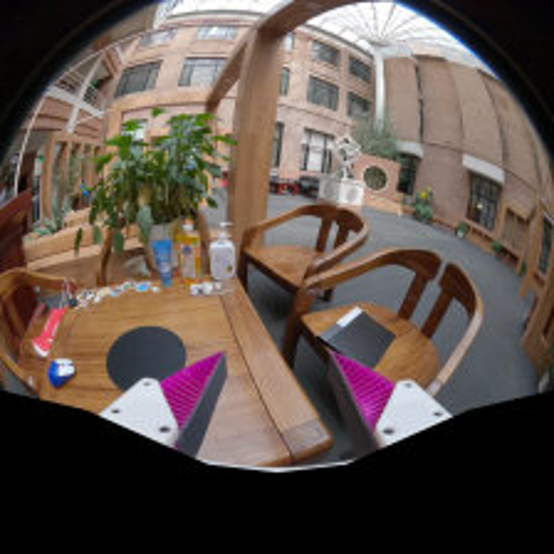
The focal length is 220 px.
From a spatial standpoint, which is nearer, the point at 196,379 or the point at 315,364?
the point at 196,379

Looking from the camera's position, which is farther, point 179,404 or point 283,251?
point 283,251

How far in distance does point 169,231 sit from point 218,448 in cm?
98.9

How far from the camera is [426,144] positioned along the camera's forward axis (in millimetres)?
5431

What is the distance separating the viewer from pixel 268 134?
147.6 centimetres

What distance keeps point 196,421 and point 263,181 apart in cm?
180.7

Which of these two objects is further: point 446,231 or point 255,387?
point 446,231

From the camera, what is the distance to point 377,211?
20.820 ft

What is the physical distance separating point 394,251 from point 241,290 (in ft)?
2.43

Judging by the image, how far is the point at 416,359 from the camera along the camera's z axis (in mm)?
688

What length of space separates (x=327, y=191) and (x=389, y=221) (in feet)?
6.18

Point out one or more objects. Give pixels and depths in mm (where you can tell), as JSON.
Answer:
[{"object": "potted plant", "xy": [149, 174]}, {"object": "wooden table", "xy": [248, 409], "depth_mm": 345}, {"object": "white container", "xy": [223, 255], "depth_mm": 703}]

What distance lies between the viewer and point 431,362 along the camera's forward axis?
0.67m

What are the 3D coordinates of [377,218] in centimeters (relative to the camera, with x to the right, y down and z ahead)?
(265.4, -152.9, 519.0)

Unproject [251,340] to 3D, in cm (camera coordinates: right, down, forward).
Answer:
(-6.4, 15.5, 50.8)

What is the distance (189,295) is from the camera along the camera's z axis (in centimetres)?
64.2

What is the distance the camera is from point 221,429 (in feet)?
0.98

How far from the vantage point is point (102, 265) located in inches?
32.18
